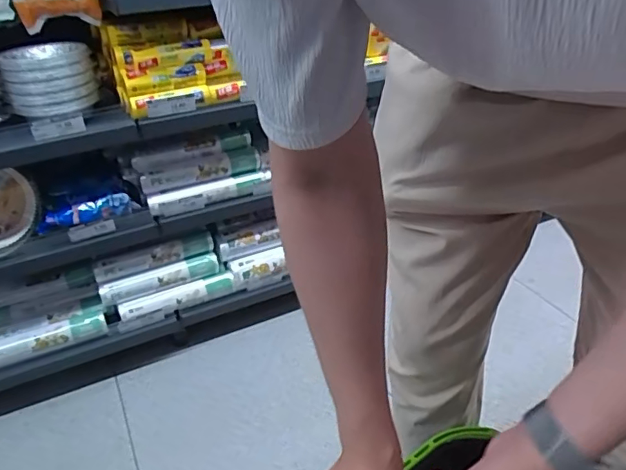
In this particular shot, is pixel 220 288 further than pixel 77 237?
Yes

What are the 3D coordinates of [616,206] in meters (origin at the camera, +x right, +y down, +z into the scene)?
(0.326, -0.031, 0.567)

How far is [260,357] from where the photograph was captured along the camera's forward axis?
1322 millimetres

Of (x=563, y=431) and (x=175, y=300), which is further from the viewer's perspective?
(x=175, y=300)

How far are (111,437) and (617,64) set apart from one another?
4.061 feet

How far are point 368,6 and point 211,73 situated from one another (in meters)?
0.953

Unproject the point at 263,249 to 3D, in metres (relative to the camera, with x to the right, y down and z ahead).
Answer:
(-0.141, 0.041, 1.411)

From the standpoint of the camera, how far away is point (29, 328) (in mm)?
1214

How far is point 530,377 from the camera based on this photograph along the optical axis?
1.343 metres

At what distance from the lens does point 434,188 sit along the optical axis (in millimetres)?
554

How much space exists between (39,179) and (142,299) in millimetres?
382

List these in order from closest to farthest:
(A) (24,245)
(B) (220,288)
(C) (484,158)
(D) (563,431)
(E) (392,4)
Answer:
(E) (392,4)
(D) (563,431)
(C) (484,158)
(A) (24,245)
(B) (220,288)

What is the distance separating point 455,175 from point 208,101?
0.769 metres

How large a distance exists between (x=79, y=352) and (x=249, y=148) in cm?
67.8

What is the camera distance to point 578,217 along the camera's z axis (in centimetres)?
58.0

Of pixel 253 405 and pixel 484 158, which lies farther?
pixel 253 405

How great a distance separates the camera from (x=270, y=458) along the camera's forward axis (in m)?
1.102

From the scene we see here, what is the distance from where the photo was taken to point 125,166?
1251 mm

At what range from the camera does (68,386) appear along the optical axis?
125.7 cm

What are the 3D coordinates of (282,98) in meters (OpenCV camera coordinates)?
(-0.020, -0.088, 0.323)

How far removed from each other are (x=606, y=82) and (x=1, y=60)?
1136 mm

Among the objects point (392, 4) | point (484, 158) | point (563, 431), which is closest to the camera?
point (392, 4)

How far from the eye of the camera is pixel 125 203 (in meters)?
1.174
